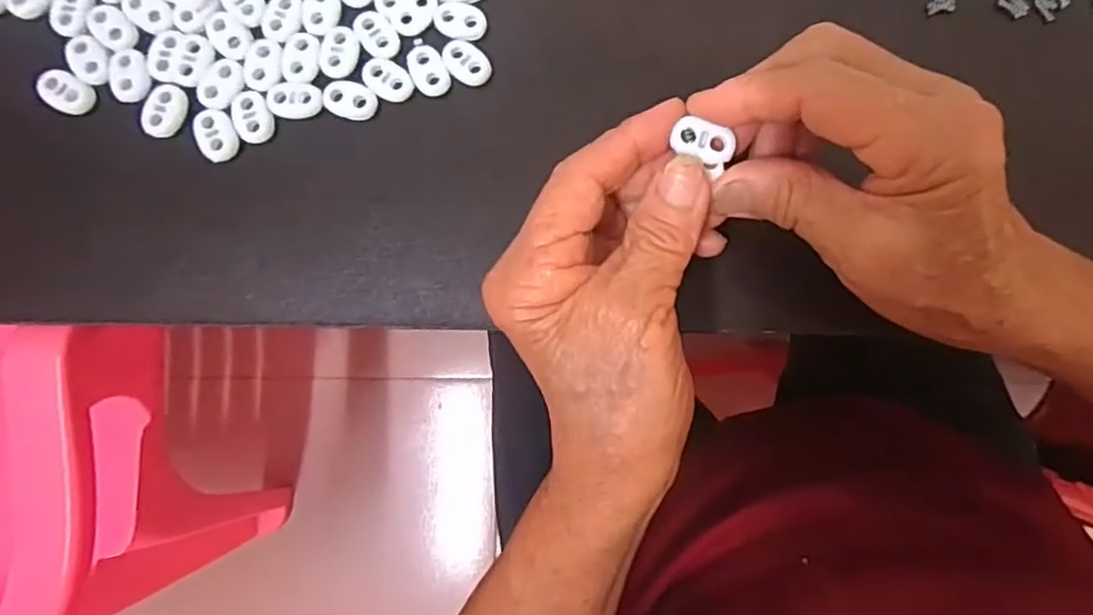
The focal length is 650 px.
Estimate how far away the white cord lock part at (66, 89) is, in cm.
26.7
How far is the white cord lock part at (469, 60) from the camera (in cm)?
27.9
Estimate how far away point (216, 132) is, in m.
0.267
